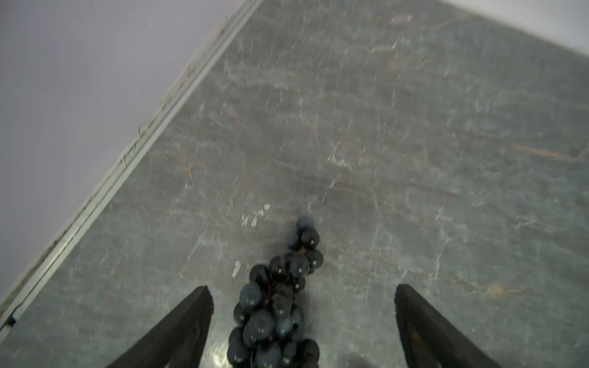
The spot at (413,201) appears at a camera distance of 9.5 in.
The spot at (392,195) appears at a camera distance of 9.6 in.
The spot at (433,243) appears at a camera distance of 9.0 in.
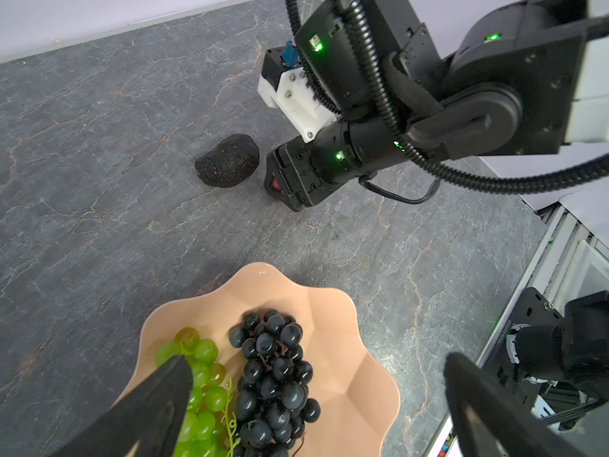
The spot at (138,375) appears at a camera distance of 8.8 in.
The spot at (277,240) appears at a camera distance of 13.6 in.
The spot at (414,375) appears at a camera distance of 12.6 in.
